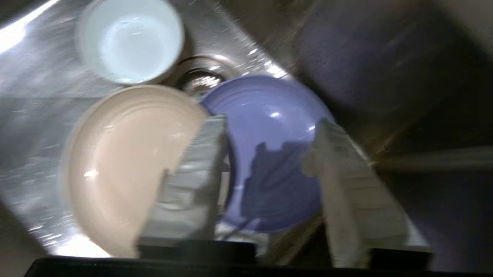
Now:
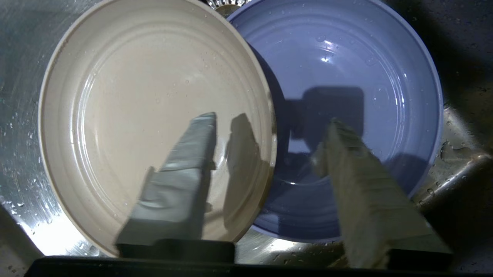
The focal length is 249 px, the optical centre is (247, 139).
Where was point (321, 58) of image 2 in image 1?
[263, 118]
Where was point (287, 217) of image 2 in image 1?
[253, 221]
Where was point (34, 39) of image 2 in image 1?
[72, 120]
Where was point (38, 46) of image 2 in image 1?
[74, 124]
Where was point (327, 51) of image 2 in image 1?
[265, 114]
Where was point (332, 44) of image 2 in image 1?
[268, 109]
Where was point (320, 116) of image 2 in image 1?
[266, 153]
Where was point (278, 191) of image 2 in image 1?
[246, 205]
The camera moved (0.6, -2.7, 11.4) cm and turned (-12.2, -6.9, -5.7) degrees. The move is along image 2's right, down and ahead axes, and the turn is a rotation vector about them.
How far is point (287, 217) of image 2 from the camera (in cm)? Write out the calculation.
Same point in image 1: (253, 221)
Lens distortion: small
With the camera's turn undone = (253, 221) rotated by (12.2, 6.9, 5.7) degrees = (277, 167)
Disparity in y = 167 - 217 = -50 px
Pixels from centre = 167 - 139 = 28 px
Depth = (focal length * move down - pixels from centre * move ahead) / disparity = (249 * (-2.7) - 28 * 11.4) / (-50) = (-672.3 - 319.2) / (-50) = -991.5 / (-50) = 19.8 cm
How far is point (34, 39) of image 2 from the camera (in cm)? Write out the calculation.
Same point in image 1: (72, 120)
Lens distortion: small
With the camera's turn undone = (72, 120) rotated by (12.2, 6.9, 5.7) degrees = (112, 53)
Disparity in x = 112 - 34 = 78 px
Pixels from centre = 112 - 247 = -135 px
Depth = (focal length * move right - pixels from centre * move ahead) / disparity = (249 * 0.6 - (-135) * 11.4) / 78 = (149.4 - (-1539)) / 78 = 1688.4 / 78 = 21.6 cm
